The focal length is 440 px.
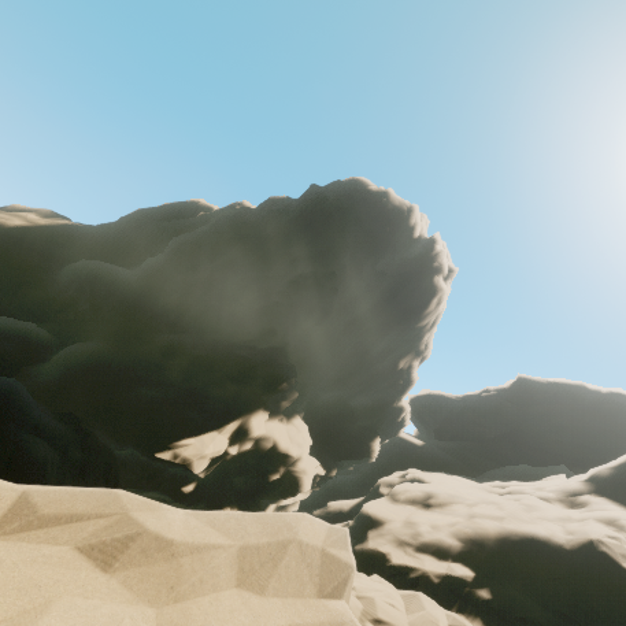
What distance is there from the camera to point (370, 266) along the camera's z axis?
105 feet

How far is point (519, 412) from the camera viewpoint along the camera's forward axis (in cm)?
5075

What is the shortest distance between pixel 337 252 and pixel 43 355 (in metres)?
17.6

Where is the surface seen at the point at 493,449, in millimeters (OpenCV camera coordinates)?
(20679, 15611, 49464)

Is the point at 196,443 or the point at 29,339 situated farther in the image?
the point at 29,339

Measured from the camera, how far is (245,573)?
2.44m

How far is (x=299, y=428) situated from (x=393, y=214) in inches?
660

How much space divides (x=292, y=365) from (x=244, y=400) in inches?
154

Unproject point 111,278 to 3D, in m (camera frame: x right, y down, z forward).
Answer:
(-12.93, -2.21, 28.49)

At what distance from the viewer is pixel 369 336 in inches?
1279

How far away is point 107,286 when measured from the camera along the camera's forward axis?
90.7ft

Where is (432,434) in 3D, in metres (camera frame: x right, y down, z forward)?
(16.79, 17.09, 61.02)

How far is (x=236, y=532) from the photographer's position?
2622mm

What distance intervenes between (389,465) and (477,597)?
29316 mm

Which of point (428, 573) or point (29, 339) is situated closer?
point (428, 573)

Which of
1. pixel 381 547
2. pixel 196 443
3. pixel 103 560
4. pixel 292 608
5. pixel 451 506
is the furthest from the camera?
pixel 451 506

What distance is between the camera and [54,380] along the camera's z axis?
2036cm

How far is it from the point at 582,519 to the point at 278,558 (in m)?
26.5

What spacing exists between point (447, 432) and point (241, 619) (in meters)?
59.8

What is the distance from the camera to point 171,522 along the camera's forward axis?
2.46m

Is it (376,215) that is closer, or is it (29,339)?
(29,339)

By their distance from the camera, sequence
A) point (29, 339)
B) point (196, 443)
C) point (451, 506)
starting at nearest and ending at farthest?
1. point (196, 443)
2. point (29, 339)
3. point (451, 506)

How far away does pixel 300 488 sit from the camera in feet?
77.9
